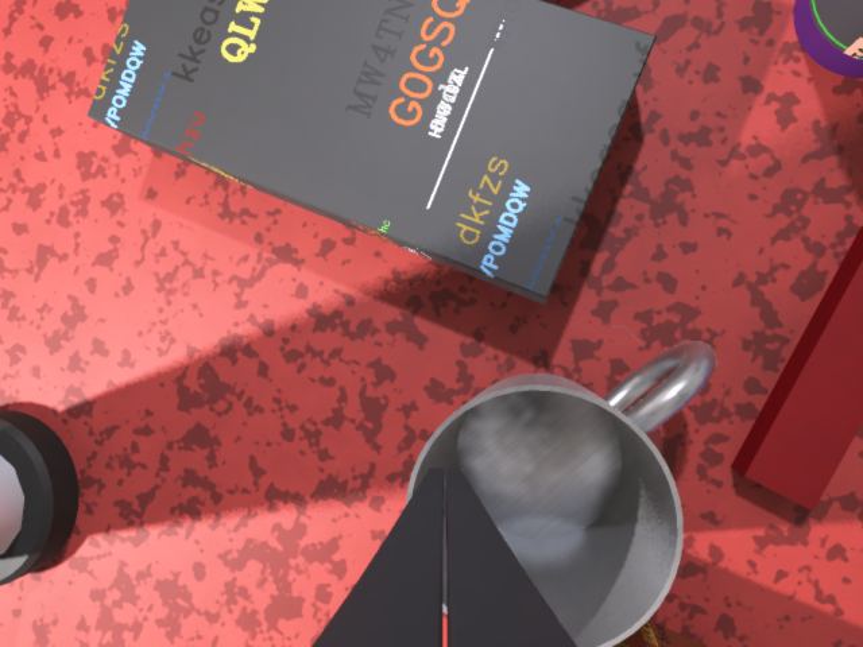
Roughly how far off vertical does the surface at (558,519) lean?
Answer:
90°
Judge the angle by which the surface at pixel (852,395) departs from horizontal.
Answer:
0°
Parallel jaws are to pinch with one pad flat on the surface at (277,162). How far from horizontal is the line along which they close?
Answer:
90°
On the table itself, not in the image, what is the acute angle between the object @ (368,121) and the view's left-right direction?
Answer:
23°
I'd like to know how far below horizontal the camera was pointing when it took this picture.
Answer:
80°
